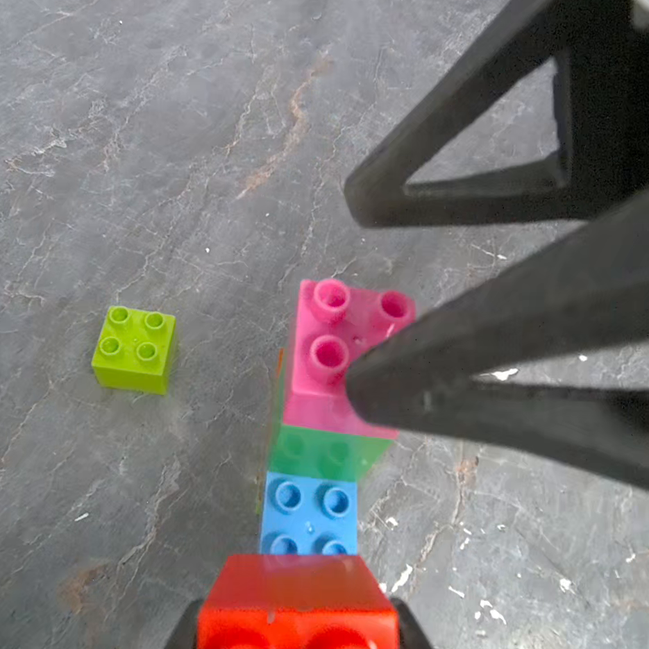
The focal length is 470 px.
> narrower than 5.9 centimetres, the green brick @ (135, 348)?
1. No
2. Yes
2.
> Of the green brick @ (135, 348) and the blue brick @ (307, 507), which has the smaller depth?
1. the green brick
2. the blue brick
2.
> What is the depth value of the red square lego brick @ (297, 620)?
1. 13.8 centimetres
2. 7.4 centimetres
2.
